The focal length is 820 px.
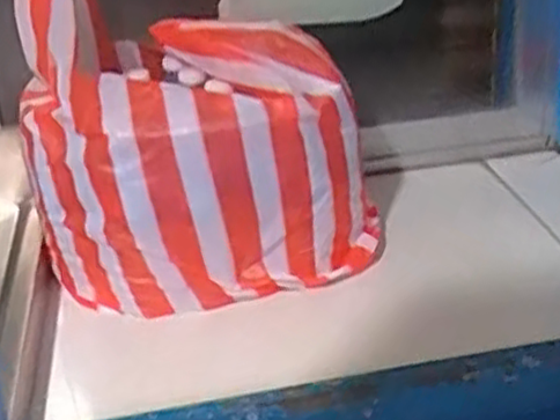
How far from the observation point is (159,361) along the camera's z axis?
4.191ft

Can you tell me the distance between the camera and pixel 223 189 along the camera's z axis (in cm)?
84.6

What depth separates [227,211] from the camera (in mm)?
851

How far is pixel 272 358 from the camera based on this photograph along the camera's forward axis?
1.227 metres

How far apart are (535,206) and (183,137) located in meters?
0.485

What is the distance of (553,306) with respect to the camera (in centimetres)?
93.5

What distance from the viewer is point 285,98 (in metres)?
0.846

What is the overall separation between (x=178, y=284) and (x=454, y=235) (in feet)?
1.376

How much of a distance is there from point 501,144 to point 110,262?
24.72 inches

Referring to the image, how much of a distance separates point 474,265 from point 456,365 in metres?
0.340

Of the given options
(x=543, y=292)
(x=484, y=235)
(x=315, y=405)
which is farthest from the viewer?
(x=484, y=235)

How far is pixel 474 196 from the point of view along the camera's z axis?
1.126 m

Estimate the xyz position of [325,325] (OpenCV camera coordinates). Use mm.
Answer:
(66, 168, 1192)

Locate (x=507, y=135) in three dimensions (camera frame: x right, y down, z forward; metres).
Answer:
(0.345, -0.112, 1.234)

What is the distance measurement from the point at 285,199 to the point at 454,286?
32.6 cm

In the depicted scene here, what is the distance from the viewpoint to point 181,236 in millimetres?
849

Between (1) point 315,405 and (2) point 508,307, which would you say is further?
(2) point 508,307

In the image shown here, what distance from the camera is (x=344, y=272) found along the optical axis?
0.931 m

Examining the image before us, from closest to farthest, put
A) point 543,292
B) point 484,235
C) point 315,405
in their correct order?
point 315,405 → point 543,292 → point 484,235

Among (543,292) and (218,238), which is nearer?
(218,238)

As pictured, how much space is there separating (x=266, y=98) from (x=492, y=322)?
40.2 centimetres

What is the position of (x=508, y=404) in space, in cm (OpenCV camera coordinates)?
(23.8, 20.3, 84.6)

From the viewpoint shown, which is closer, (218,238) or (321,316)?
(218,238)
